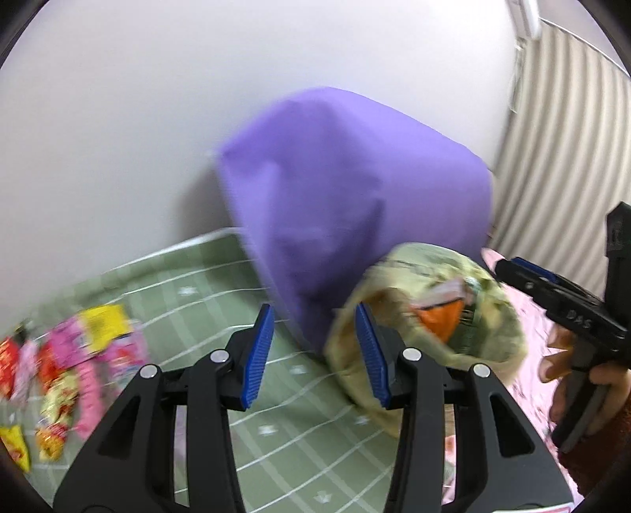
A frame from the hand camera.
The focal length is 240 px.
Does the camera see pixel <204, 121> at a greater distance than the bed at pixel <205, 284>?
Nope.
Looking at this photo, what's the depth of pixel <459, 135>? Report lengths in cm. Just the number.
66.8
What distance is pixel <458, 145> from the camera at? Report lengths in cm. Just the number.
58.6
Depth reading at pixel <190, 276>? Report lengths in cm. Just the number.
29.0
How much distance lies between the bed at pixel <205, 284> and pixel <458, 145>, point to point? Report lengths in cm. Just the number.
74.5
